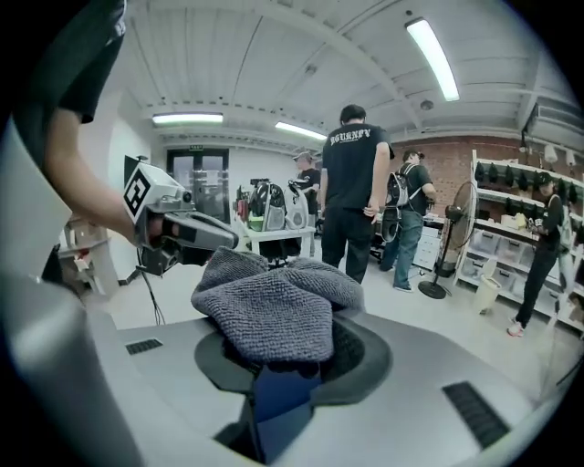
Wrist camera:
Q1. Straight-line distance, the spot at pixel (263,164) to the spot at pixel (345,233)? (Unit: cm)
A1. Best guess: 433.6 centimetres.

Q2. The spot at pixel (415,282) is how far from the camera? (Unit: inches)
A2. Its depth is about 64.7 inches.

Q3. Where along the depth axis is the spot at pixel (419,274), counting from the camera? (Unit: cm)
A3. The depth is 182.8 centimetres.

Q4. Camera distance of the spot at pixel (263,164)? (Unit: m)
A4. About 4.297 metres from the camera.

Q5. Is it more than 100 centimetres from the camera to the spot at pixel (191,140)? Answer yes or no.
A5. yes

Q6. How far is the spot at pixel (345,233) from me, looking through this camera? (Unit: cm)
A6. About 96.8 centimetres from the camera.

